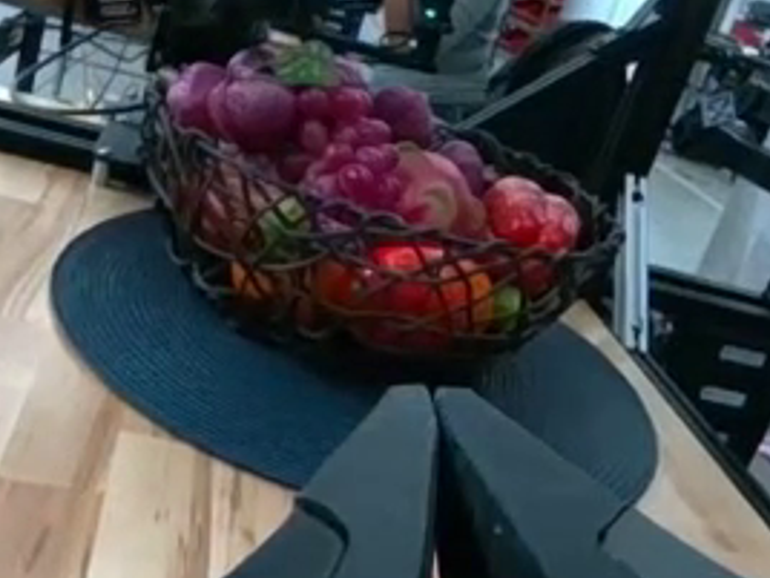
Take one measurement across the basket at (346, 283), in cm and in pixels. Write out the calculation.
Physical size: about 26.6 cm
Edges: (160, 206), (603, 276)
Size in pixels = sqrt((603 - 160)^2 + (276 - 206)^2) = 448 px
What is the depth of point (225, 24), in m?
0.62
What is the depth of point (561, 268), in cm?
53.2
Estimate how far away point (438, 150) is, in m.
0.64
